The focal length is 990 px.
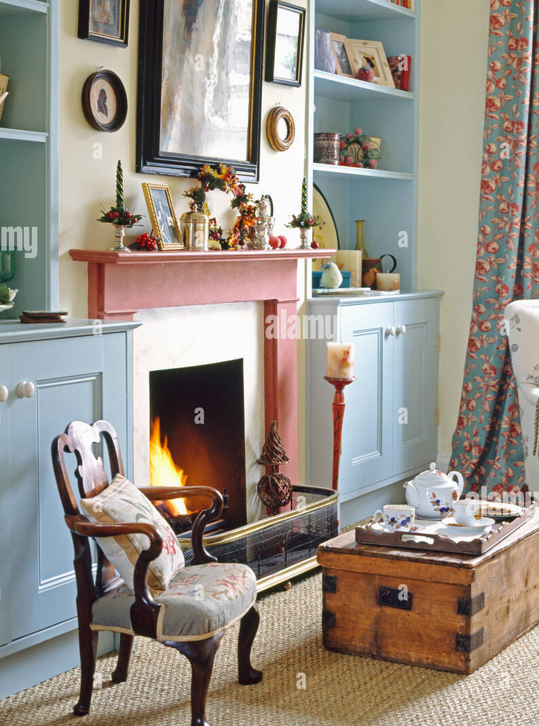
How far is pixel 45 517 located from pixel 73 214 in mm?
918

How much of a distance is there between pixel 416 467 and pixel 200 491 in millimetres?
2254

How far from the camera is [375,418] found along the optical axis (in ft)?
14.3

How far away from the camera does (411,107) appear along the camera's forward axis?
4.89 metres

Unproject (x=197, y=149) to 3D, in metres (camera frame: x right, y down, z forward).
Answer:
(-0.25, -0.74, 3.42)

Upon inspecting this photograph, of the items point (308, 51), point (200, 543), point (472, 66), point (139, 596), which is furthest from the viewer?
point (472, 66)

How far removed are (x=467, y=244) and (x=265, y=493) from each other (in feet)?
6.08

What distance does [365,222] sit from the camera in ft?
16.5

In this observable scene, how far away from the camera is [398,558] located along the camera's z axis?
2712 mm

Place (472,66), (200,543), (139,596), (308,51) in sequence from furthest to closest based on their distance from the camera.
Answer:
(472,66) > (308,51) > (200,543) > (139,596)

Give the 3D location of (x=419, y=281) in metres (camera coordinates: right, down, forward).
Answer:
(0.77, -0.41, 5.01)

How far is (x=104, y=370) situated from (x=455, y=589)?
3.74 feet

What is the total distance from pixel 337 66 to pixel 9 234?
207 cm

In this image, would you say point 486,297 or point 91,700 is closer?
point 91,700

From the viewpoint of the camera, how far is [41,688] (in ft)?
8.83

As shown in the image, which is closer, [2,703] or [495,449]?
[2,703]

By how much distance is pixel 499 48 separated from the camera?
4611 millimetres

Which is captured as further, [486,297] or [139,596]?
[486,297]

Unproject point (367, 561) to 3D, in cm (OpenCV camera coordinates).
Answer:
(28, 56, 277)

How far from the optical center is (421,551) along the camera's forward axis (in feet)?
8.99

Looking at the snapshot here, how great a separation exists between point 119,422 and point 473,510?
3.48 feet

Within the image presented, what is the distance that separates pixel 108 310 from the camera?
3.05 meters

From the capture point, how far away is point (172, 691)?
8.62ft
